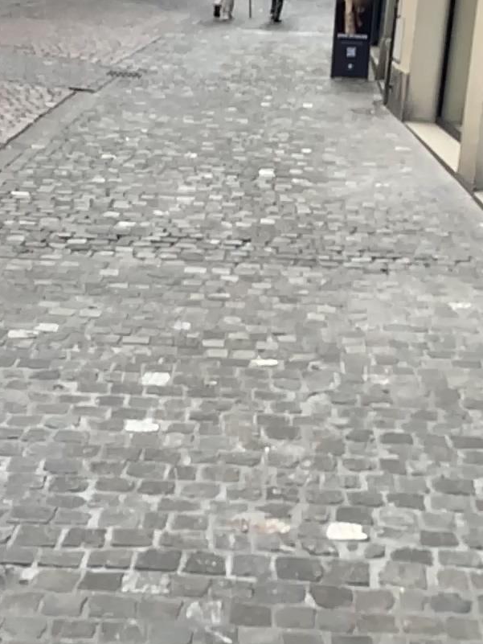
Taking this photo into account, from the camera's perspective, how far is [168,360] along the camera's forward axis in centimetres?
409

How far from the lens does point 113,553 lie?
288 centimetres

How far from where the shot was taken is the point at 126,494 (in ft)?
10.4

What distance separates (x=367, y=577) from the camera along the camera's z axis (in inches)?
111

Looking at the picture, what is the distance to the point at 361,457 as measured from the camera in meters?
3.47

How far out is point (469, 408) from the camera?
3849 mm

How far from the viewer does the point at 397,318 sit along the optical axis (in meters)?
4.59
